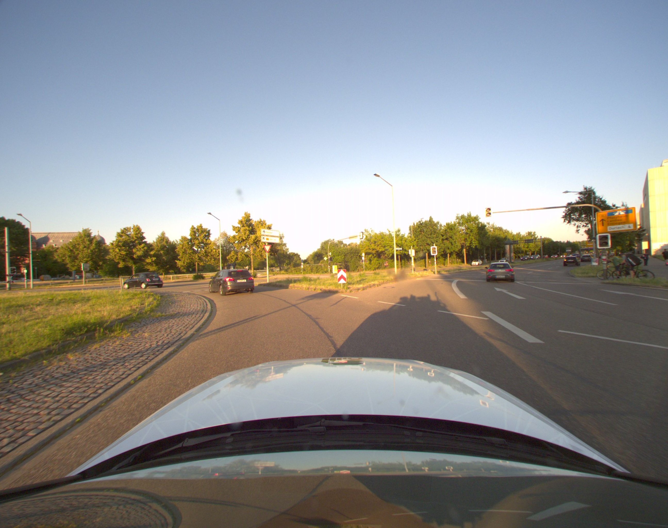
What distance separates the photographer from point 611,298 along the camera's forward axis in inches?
356

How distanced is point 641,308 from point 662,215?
98.2 m

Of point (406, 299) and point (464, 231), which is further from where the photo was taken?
point (464, 231)

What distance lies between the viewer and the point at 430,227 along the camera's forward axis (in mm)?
51936

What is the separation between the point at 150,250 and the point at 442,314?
5028 cm

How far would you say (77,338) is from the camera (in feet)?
16.4

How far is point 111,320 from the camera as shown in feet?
20.7

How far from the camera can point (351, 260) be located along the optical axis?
49031 mm

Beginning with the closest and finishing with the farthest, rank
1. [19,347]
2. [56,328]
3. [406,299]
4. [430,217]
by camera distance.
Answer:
1. [19,347]
2. [56,328]
3. [406,299]
4. [430,217]

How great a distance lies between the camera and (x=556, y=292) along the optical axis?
1129 cm

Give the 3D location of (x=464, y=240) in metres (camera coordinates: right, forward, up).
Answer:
(33.20, 65.74, 5.58)

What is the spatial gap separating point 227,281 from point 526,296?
46.0 feet

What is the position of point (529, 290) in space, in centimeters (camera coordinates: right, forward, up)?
(938, 1229, -134)

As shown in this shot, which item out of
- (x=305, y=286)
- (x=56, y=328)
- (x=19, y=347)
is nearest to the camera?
(x=19, y=347)

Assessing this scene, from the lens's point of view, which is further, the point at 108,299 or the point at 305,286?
the point at 305,286

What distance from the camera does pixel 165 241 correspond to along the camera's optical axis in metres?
49.4

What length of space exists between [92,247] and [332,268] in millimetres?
43388

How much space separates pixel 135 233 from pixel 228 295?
127ft

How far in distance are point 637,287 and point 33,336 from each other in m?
21.2

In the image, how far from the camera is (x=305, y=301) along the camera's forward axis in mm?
10615

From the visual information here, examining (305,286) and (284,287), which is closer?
(305,286)

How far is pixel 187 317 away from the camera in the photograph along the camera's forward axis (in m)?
7.53

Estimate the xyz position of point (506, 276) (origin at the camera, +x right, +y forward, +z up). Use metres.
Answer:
(11.23, 16.71, -0.92)
